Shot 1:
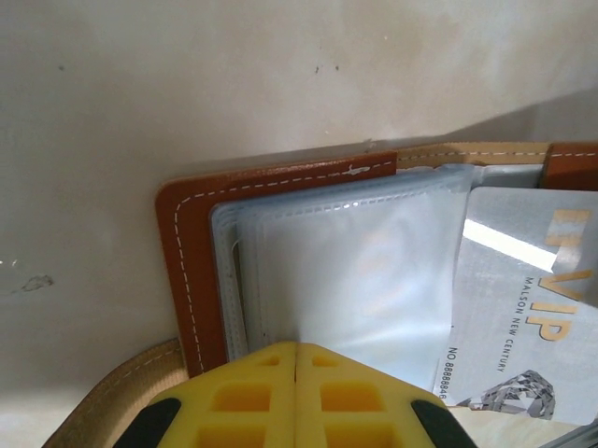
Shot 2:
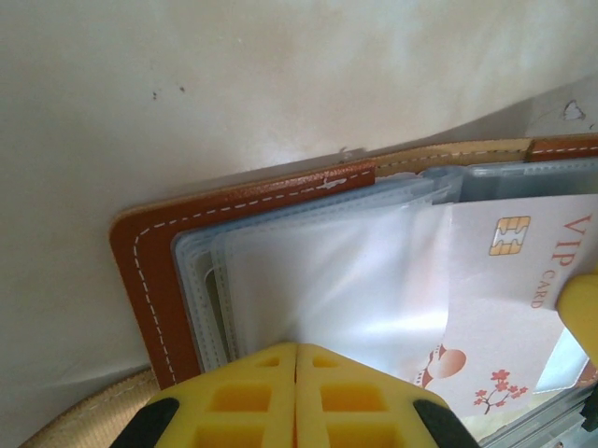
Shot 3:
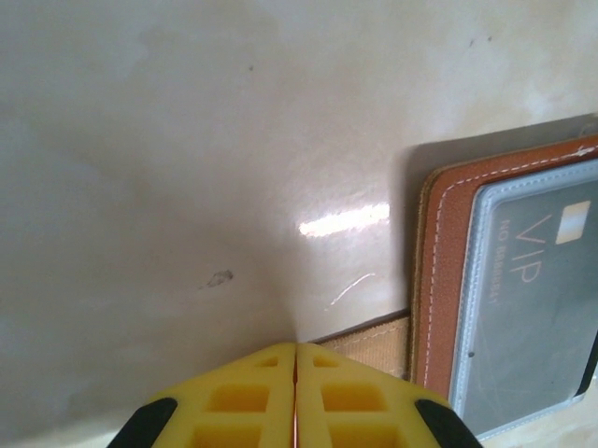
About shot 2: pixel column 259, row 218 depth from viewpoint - 3 inches
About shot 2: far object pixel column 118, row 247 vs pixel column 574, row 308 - pixel column 574, row 308
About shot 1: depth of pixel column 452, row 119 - 4 inches
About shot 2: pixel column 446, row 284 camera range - 4 inches
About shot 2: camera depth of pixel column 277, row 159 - 3 inches
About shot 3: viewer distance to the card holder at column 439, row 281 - 4 inches
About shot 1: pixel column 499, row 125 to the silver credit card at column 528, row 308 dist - 2 inches
